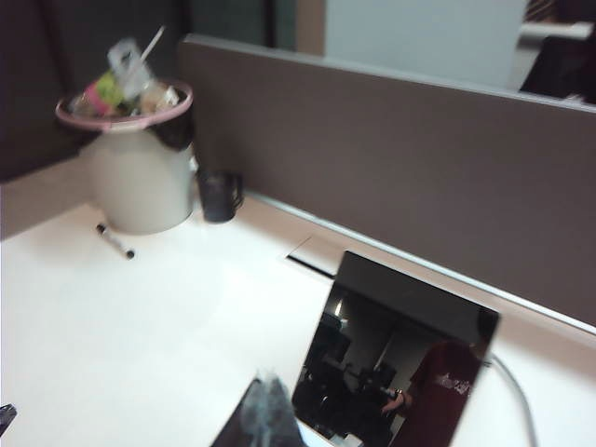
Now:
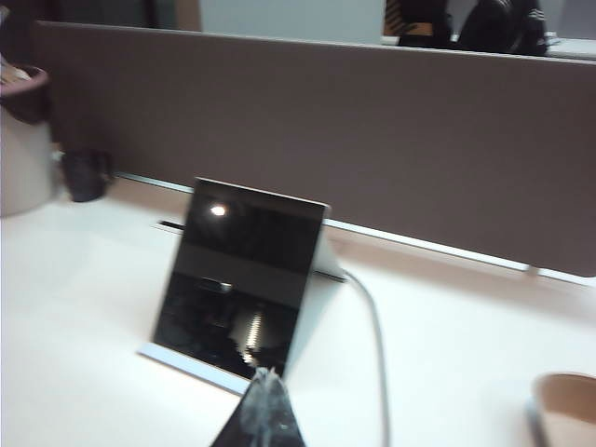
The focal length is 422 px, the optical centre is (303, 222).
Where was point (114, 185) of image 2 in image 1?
[243, 205]
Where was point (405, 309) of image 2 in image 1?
[564, 415]
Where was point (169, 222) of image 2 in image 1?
[295, 257]
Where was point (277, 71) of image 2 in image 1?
[436, 119]
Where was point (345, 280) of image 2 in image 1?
[491, 365]
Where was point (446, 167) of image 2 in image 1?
out of view
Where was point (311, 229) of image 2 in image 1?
[479, 336]
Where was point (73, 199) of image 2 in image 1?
[206, 217]
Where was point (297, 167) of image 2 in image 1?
[440, 218]
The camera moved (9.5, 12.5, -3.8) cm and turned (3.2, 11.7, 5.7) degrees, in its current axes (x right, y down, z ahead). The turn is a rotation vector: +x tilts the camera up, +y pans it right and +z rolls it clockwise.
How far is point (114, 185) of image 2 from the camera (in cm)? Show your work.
Same point in image 1: (243, 205)
Lens distortion: small
Without the rotation = (243, 205) rotated by (-3.2, -11.7, -5.7) degrees = (151, 239)
Shift in y = 239 - 185 = 54 px
Pixels from centre = 239 - 222 = 17 px
Depth = (focal length × move down - pixels from centre × move ahead) / shift = (422 × 12.5 - 17 × (-3.8)) / 54 = (5275 - (-64.6)) / 54 = 5339.6 / 54 = 98.9 cm
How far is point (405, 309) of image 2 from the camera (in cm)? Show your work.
Same point in image 1: (564, 415)
Lens distortion: small
Without the rotation = (564, 415) rotated by (-3.2, -11.7, -5.7) degrees = (478, 402)
Shift in y = 402 - 309 = 93 px
Pixels from centre = 402 - 222 = 180 px
Depth = (focal length × move down - pixels from centre × move ahead) / shift = (422 × 12.5 - 180 × (-3.8)) / 93 = (5275 - (-684)) / 93 = 5959 / 93 = 64.1 cm
